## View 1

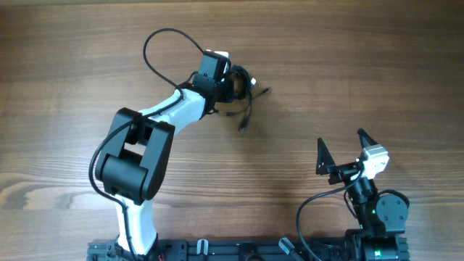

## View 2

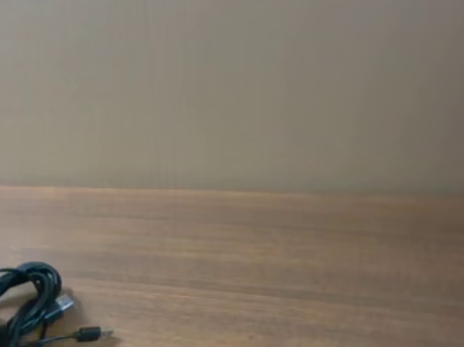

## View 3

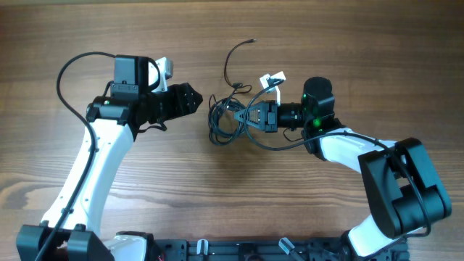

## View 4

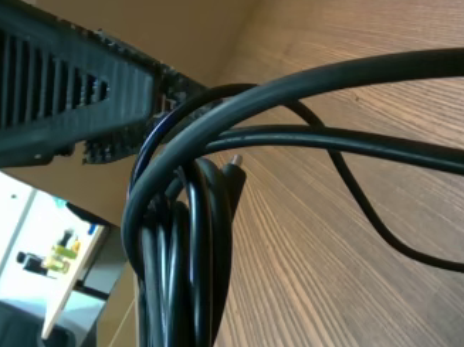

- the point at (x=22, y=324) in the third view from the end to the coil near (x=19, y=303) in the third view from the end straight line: 0.056 m.
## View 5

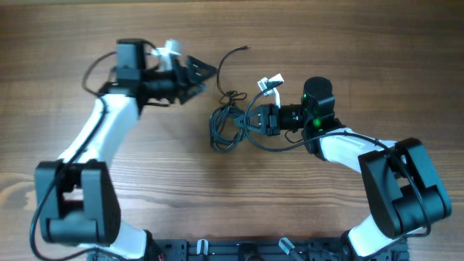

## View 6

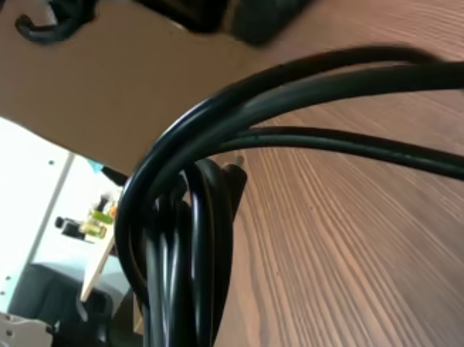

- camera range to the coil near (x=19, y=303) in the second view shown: 0.413 m.
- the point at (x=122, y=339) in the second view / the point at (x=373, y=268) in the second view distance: 0.247 m.
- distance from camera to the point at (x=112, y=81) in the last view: 0.793 m.
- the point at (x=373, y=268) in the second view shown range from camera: 0.454 m.
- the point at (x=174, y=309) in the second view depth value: 0.401 m.
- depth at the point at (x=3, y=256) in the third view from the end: 2.565 m.
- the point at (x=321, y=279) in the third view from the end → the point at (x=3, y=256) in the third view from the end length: 2.676 m.
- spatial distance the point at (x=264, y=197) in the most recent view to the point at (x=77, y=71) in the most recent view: 0.449 m.
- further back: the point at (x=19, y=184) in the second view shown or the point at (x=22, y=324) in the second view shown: The point at (x=19, y=184) in the second view shown.
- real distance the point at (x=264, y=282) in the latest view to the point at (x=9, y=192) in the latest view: 2.721 m.
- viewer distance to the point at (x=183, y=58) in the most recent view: 0.799 m.
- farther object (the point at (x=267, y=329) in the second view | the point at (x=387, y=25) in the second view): The point at (x=387, y=25) in the second view.
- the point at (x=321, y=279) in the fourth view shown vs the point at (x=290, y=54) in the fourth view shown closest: The point at (x=321, y=279) in the fourth view shown.
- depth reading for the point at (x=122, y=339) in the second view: 0.366 m.
